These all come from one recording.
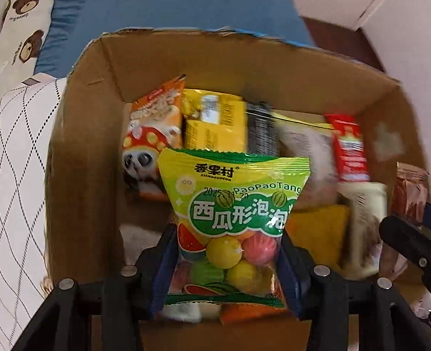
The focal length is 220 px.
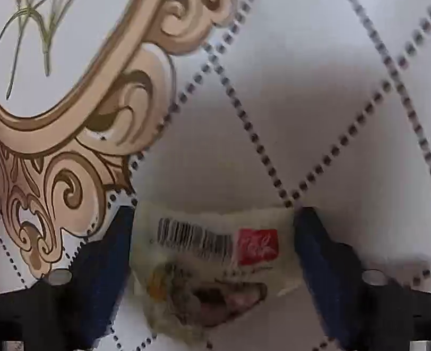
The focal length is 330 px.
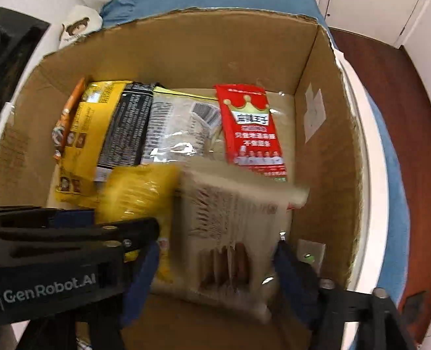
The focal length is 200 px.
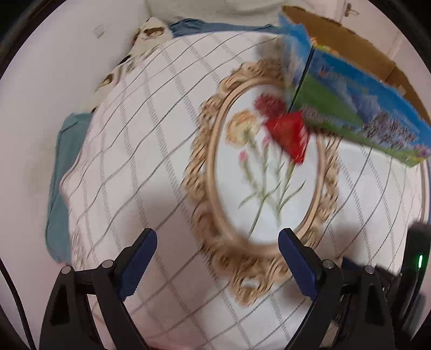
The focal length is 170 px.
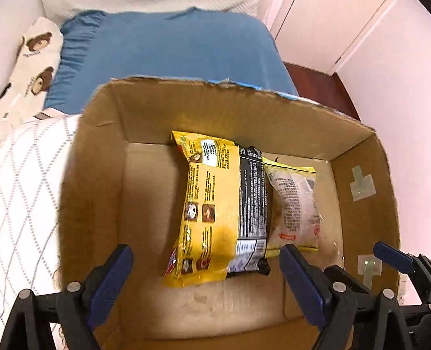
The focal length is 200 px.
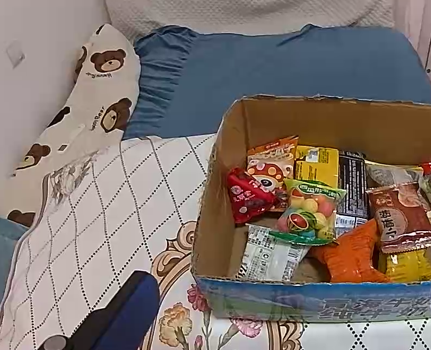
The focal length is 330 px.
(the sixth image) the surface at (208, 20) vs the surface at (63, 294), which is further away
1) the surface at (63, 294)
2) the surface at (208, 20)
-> 2
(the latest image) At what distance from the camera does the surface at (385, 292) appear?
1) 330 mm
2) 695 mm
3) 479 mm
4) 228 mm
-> 4
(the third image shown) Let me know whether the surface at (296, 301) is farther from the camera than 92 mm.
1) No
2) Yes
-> 1
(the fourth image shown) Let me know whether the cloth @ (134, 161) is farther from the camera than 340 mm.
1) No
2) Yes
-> 1
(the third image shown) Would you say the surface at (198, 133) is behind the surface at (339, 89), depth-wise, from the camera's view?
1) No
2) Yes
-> 2
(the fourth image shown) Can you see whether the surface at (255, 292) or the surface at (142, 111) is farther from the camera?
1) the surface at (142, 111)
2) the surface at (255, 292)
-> 1
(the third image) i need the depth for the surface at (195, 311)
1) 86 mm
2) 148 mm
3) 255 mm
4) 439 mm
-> 2
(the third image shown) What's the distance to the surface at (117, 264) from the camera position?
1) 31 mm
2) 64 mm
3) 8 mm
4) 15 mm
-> 2
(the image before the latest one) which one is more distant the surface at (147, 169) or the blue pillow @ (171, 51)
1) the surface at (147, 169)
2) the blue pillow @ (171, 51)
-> 2
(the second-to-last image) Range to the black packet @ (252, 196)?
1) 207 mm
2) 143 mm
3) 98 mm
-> 1
